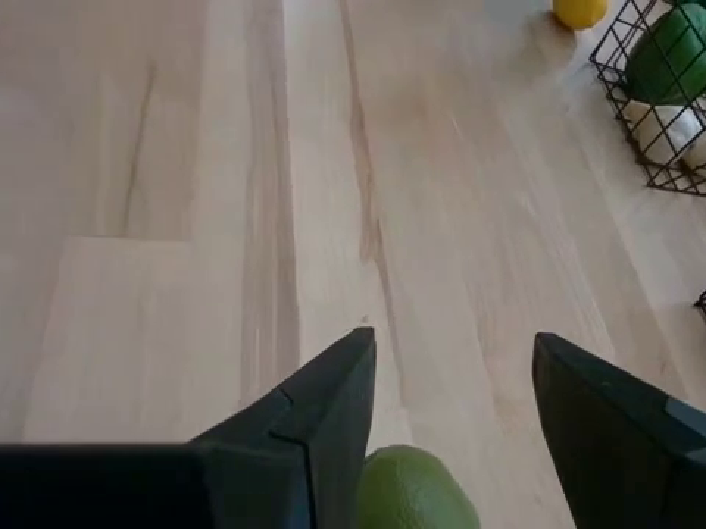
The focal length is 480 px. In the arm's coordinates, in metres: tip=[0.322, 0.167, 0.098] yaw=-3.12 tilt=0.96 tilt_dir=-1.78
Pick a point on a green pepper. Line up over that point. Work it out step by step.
Green pepper: at (681, 53)
Spot straight below the gripper: (354, 447)
Error right in the image ≈ 0.250 m
Error up in the image ≈ 0.333 m
Image right, in the arm's axes = (cos(yaw), sin(yaw)) = (cos(-3.12), sin(-3.12)) = (-1.000, -0.022)
Image up, in the arm's axes = (-sin(yaw), cos(yaw)) = (0.022, -1.000)
Move = error right · image right + error up · image up = 0.250 · (-1.000, -0.022) + 0.333 · (0.022, -1.000) = (-0.243, -0.339) m
Target = tip + move = (0.322, 0.167) + (-0.243, -0.339) = (0.079, -0.172) m
Distance to move = √((-0.243)² + (-0.339)²) = 0.417 m
Lined up before the move (within 0.02 m)? 0.417 ≥ 0.02, so no
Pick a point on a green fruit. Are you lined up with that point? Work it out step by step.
Green fruit: at (414, 498)
Spot straight below the gripper: (354, 447)
Error right in the image ≈ 0.013 m
Error up in the image ≈ -0.023 m
Image right, in the arm's axes = (cos(yaw), sin(yaw)) = (cos(-3.12), sin(-3.12)) = (-1.000, -0.022)
Image up, in the arm's axes = (-sin(yaw), cos(yaw)) = (0.022, -1.000)
Move = error right · image right + error up · image up = 0.013 · (-1.000, -0.022) + (-0.023) · (0.022, -1.000) = (-0.014, 0.023) m
Target = tip + move = (0.322, 0.167) + (-0.014, 0.023) = (0.308, 0.190) m
Distance to move = √((-0.014)² + 0.023²) = 0.027 m
Lined up (within 0.02 m)? 0.027 ≥ 0.02, so no
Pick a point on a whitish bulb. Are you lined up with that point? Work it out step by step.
Whitish bulb: at (665, 124)
Spot straight below the gripper: (354, 447)
Error right in the image ≈ 0.235 m
Error up in the image ≈ 0.267 m
Image right, in the arm's axes = (cos(yaw), sin(yaw)) = (cos(-3.12), sin(-3.12)) = (-1.000, -0.022)
Image up, in the arm's axes = (-sin(yaw), cos(yaw)) = (0.022, -1.000)
Move = error right · image right + error up · image up = 0.235 · (-1.000, -0.022) + 0.267 · (0.022, -1.000) = (-0.229, -0.272) m
Target = tip + move = (0.322, 0.167) + (-0.229, -0.272) = (0.093, -0.105) m
Distance to move = √((-0.229)² + (-0.272)²) = 0.356 m
Lined up (within 0.02 m)? 0.356 ≥ 0.02, so no
